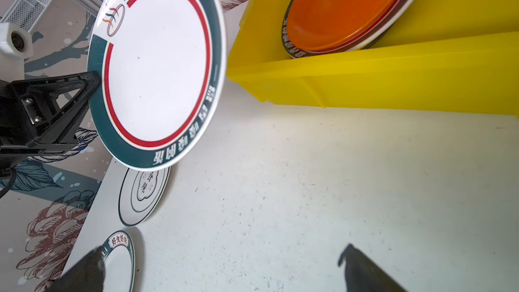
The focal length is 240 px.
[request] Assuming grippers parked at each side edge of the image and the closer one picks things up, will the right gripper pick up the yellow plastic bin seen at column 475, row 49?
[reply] yes
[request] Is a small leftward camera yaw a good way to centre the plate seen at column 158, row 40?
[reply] yes
